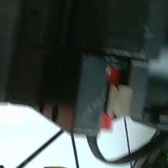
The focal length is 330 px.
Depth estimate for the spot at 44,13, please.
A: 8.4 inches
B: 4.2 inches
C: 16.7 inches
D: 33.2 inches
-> B: 4.2 inches
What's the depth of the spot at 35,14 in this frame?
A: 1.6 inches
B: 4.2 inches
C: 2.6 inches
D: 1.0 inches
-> B: 4.2 inches
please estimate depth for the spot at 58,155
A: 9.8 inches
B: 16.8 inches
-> A: 9.8 inches
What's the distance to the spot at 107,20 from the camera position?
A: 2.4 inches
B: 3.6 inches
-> B: 3.6 inches
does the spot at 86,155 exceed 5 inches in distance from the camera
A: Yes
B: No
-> A: Yes
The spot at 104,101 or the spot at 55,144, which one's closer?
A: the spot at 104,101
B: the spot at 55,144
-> A: the spot at 104,101
